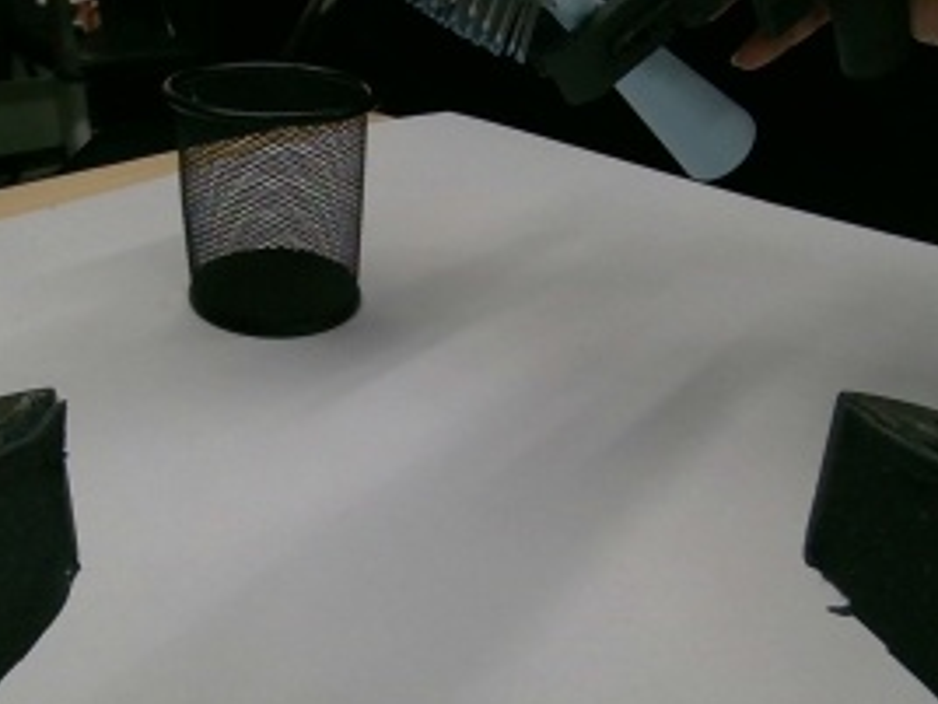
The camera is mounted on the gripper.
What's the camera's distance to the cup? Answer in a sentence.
Its depth is about 0.285 m.
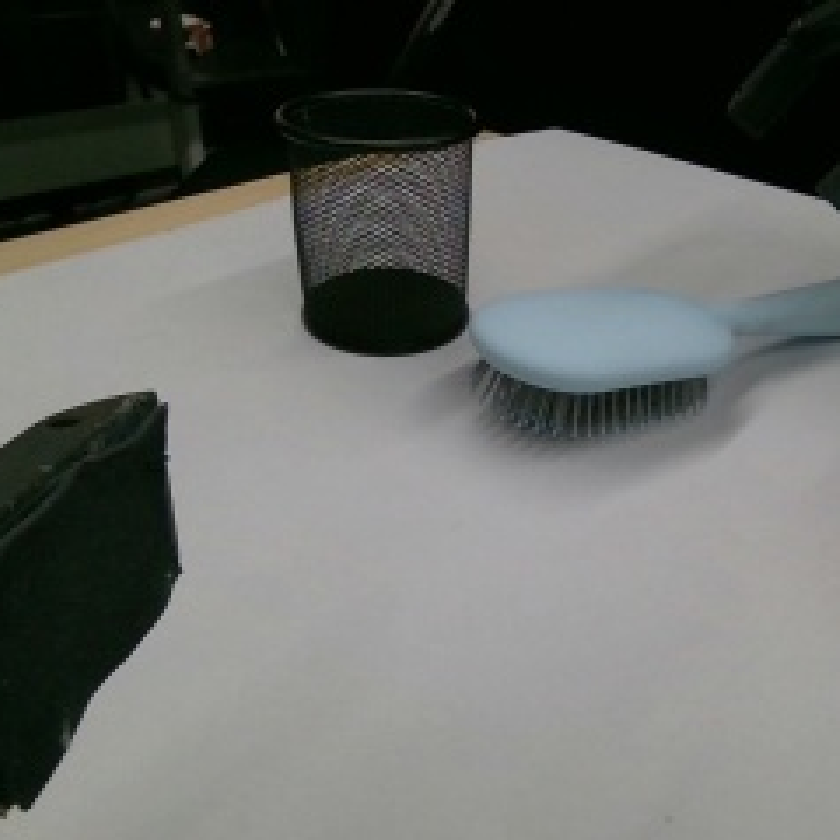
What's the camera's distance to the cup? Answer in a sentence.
Its depth is about 0.295 m.
